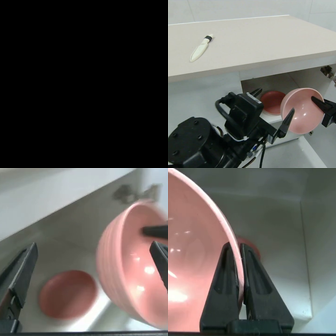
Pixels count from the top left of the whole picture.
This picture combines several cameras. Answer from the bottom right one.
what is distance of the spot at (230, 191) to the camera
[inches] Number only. 26.9
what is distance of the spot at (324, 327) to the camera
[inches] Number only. 10.2
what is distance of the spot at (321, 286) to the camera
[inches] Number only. 11.8
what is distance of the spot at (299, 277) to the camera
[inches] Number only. 16.2
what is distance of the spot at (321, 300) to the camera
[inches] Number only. 11.4
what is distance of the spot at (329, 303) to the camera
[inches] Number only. 10.0
